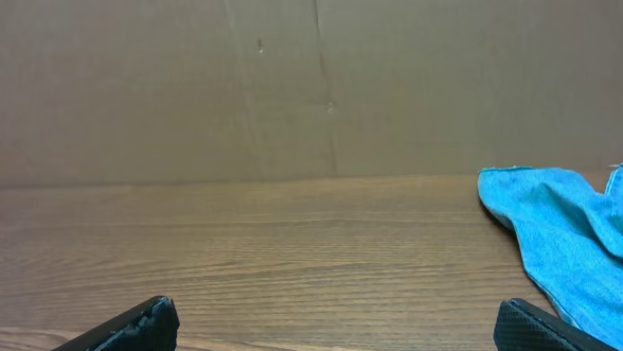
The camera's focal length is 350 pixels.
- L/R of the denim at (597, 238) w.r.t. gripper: right
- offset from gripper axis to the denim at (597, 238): right 0.276 m, then down 0.126 m
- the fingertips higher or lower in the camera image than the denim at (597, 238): lower
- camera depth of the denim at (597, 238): 0.362 m
